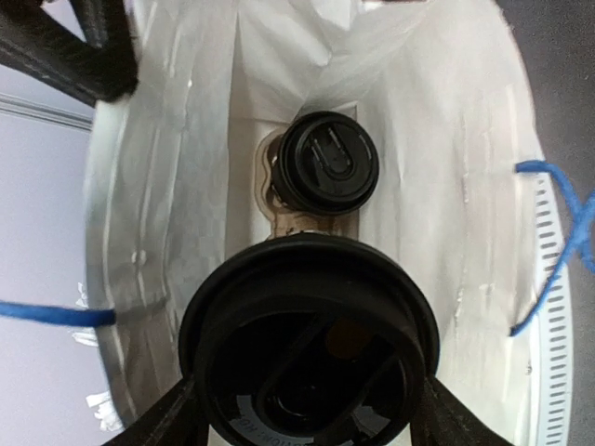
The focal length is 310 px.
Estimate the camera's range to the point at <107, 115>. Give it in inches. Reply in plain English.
3.1 inches or so.
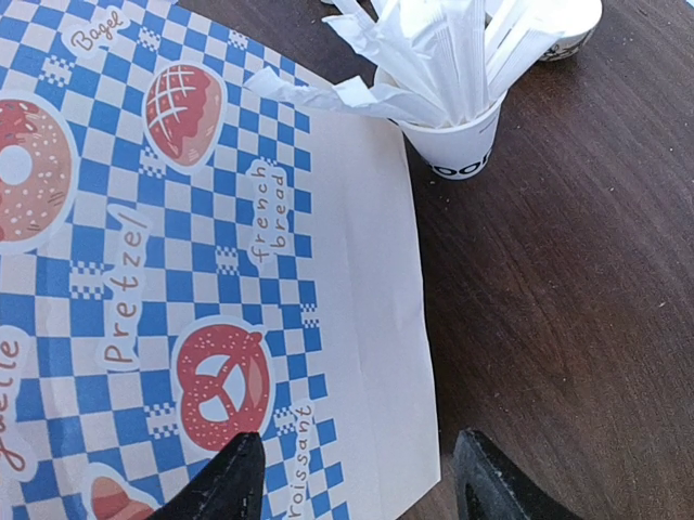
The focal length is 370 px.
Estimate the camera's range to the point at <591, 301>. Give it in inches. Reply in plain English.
9.9 inches or so.
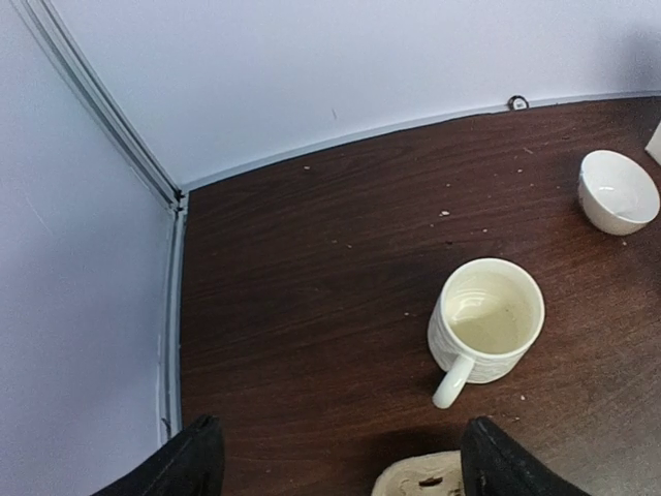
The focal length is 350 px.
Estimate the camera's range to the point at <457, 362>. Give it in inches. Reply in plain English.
10.2 inches or so.
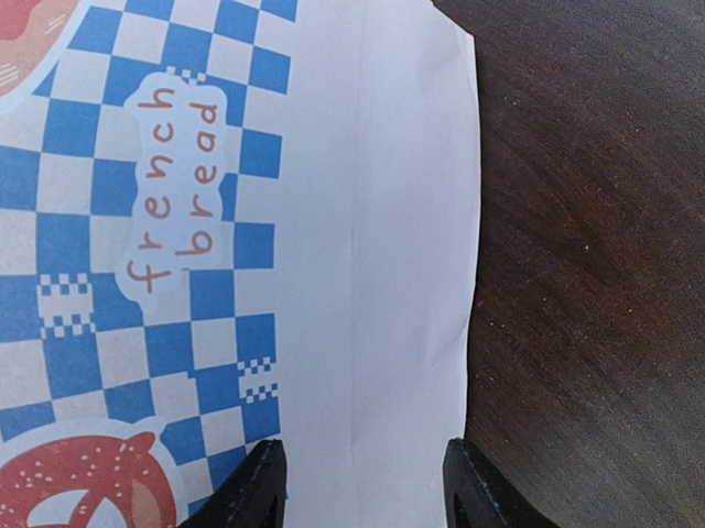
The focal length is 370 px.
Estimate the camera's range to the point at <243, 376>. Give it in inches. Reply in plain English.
3.5 inches or so.
